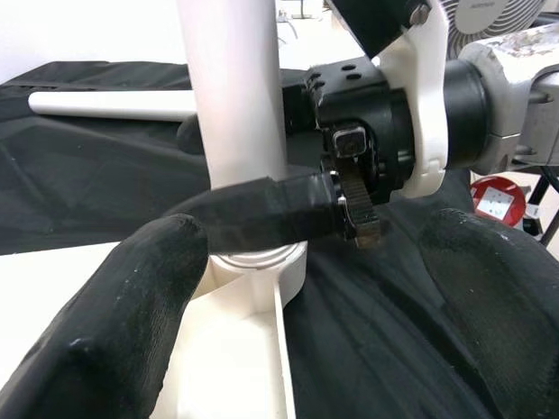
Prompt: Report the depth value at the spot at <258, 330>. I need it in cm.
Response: 20.1 cm

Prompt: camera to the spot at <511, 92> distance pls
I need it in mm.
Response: 128 mm

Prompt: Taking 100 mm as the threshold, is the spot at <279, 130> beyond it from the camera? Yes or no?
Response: Yes

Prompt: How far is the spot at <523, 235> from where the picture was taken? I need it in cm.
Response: 7.4 cm

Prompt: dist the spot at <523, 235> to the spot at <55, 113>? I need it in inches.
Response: 20.8 in

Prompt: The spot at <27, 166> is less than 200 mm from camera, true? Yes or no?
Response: No

